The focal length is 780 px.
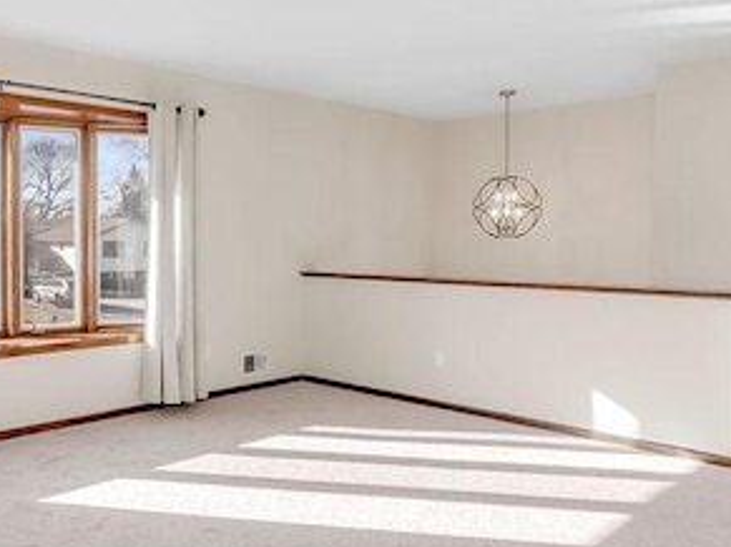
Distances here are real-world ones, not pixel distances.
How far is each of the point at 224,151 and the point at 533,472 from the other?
3014 millimetres

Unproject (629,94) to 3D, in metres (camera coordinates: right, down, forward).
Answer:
(2.04, -1.44, 6.85)

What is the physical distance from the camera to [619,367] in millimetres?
4919

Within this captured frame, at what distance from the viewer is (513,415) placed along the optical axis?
5.35m

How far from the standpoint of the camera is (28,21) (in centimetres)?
392

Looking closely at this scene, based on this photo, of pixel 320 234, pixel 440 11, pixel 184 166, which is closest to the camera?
pixel 440 11

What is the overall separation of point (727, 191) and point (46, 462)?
4413 millimetres

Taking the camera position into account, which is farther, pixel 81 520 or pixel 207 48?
pixel 207 48

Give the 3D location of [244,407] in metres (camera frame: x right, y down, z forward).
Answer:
(-0.85, 0.93, 5.34)

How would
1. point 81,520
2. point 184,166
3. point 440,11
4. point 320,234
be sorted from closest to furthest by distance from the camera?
point 81,520, point 440,11, point 184,166, point 320,234

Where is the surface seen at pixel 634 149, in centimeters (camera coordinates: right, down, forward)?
(212, -102, 699)

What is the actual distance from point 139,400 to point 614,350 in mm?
2963

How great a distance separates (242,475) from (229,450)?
1.45 ft

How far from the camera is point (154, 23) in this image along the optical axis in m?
4.10

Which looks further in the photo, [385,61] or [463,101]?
[463,101]

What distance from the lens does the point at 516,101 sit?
276 inches

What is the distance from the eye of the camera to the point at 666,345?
4.75 m

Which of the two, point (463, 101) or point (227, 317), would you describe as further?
point (463, 101)

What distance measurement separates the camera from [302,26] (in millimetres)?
4335

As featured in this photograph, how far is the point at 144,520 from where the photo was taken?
3169mm

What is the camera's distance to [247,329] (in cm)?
592

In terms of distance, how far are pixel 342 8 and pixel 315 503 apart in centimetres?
245

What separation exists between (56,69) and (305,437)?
269cm
